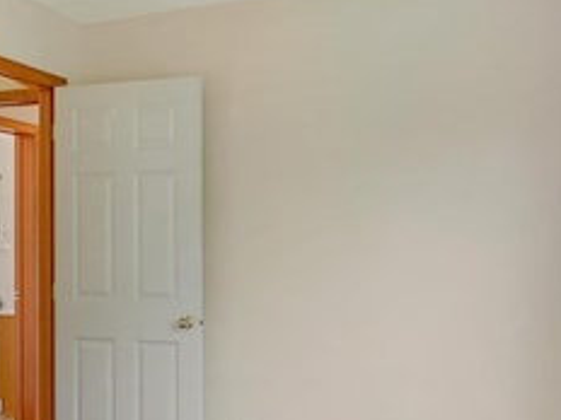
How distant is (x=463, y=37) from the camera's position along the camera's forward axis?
3161 millimetres

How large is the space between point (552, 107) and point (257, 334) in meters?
1.62

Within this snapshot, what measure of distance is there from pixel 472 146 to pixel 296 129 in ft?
2.59

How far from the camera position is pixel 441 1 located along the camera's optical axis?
3201 mm

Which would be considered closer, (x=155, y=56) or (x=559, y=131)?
(x=559, y=131)

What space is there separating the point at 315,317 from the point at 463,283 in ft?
2.21

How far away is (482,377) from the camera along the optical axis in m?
3.09

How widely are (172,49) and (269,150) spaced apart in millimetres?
742

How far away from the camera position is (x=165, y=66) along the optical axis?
369 centimetres

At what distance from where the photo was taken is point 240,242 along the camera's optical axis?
352cm

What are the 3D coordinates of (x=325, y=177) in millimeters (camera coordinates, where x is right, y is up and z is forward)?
(196, 146, 3361)

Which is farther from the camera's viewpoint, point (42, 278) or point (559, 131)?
point (42, 278)

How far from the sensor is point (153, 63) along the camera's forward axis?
372 cm

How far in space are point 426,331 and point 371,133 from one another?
886 millimetres

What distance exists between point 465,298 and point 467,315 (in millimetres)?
70

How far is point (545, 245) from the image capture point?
3.02 meters

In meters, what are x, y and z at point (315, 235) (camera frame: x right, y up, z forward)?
(0.15, -0.12, 3.38)

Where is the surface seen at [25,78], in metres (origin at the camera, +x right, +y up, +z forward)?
(-1.22, 0.63, 3.49)

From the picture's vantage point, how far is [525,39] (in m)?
3.07

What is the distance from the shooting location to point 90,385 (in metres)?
3.59
